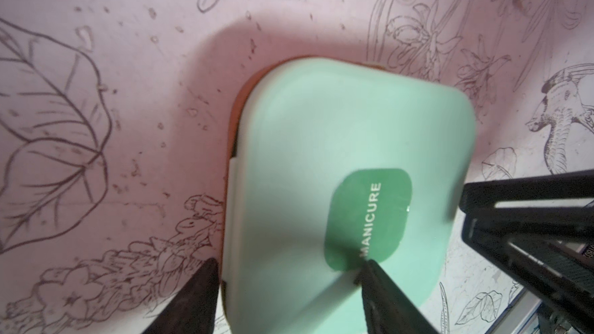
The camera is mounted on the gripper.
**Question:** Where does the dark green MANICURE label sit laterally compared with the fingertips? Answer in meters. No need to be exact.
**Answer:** 0.03 m right.

